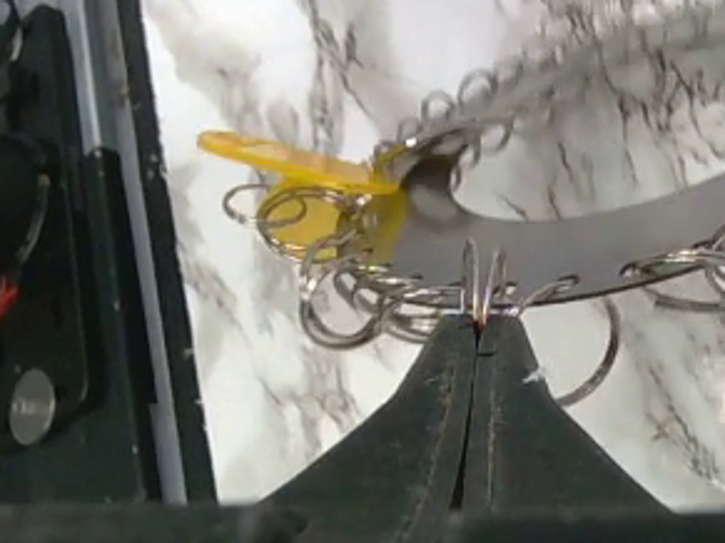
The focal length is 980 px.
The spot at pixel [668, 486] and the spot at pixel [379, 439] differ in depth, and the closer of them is the spot at pixel [379, 439].
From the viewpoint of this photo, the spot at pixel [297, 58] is thirty-six centimetres away.
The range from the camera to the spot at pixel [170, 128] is forty-one centimetres.
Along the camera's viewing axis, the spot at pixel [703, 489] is twenty-three centimetres out.
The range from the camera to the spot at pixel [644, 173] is twenty-six centimetres.
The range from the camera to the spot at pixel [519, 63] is twenty-nine centimetres.
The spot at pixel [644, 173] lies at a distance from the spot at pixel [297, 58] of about fifteen centimetres.
